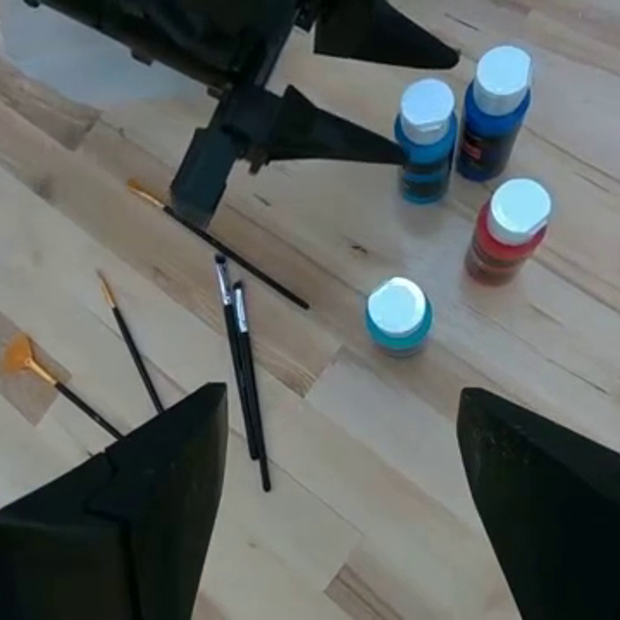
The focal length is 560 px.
<question>A crop window starts centred on the image; to move it farther from the blue bottle at <424, 128>, should it slide left or right?
Options: left | right</question>
<answer>left</answer>
<question>For 'the gripper does not have the blue bottle at <424, 128> on its ___ side' to be inaccurate in the camera view, which word goes in the blank, right or left?
Options: left | right</question>
<answer>right</answer>
